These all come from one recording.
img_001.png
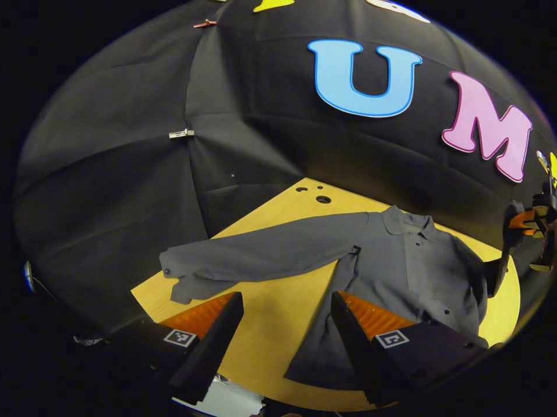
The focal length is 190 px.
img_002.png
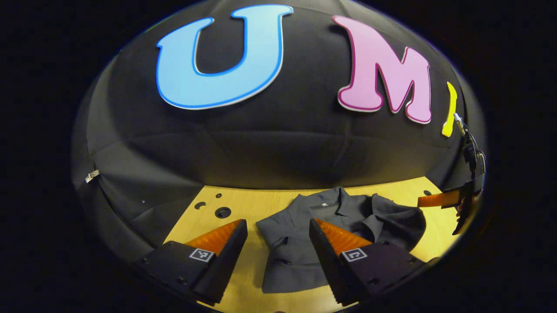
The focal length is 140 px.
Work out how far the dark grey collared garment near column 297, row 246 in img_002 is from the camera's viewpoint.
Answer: 24.7 centimeters.
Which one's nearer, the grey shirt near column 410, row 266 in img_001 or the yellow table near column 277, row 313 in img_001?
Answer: The yellow table.
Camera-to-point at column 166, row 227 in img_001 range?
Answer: 68.6 centimeters.
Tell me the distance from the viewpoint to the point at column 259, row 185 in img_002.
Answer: 44.2 centimeters.
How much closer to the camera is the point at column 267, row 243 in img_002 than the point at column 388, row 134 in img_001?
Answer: 16.8 centimeters.
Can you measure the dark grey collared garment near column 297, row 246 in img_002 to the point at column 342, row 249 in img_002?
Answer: 22.7 centimeters.
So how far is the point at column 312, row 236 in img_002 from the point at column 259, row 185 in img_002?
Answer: 33.2 centimeters.
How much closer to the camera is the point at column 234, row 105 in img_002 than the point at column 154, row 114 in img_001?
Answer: 22.5 centimeters.
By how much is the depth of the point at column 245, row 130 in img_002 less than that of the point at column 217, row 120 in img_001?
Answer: 34.9 centimeters.
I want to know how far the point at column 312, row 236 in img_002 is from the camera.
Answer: 12.4 centimeters.
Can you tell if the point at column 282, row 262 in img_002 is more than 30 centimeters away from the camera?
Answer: No.
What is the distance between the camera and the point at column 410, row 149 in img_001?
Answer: 42.2 centimeters.
